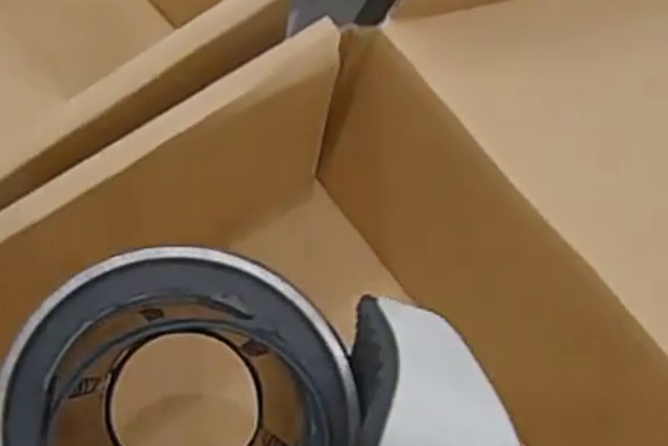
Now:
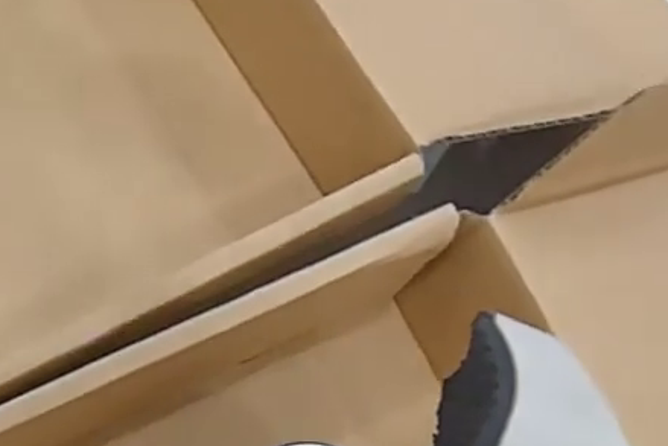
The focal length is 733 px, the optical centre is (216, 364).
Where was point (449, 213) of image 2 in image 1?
[326, 30]
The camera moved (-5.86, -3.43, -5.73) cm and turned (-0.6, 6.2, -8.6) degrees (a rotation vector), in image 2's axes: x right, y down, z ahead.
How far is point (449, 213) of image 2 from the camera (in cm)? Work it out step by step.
In image 1: (326, 30)
Lens distortion: small
Corrected for the turn = (326, 30) rotated by (0.6, -6.2, 8.6) degrees = (295, 40)
Parallax in y = 40 - 213 = -173 px
Pixels from centre = 40 - 364 = -324 px
Depth = (focal length * move down - pixels from centre * move ahead) / parallax = (733 * (-3.43) - (-324) * (-5.73)) / (-173) = (-2514.19 - 1856.52) / (-173) = -4370.71 / (-173) = 25.3 cm
